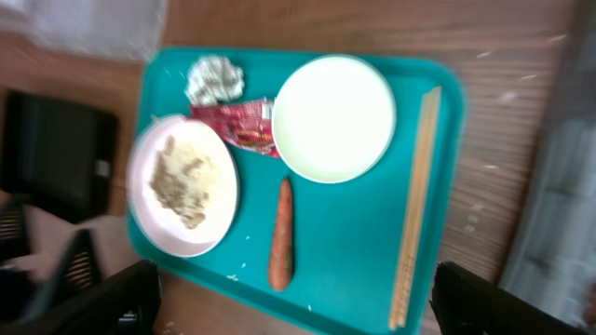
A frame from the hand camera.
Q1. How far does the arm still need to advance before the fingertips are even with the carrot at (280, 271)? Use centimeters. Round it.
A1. The gripper's remaining advance to be level with the carrot at (280, 271) is 19 centimeters.

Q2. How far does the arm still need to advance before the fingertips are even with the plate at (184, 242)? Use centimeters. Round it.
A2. The gripper's remaining advance to be level with the plate at (184, 242) is 26 centimeters.

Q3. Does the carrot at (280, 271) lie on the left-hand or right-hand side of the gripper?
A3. Relative to the gripper, the carrot at (280, 271) is on the left.

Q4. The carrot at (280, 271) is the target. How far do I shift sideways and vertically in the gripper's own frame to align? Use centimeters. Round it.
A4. In the end effector's frame, pointing the fingers straight at the carrot at (280, 271) calls for a shift of 2 centimeters left and 18 centimeters down.

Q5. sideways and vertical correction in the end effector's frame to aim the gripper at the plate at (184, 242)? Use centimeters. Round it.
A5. The alignment correction needed for the plate at (184, 242) in the gripper's frame is 15 centimeters left and 20 centimeters down.

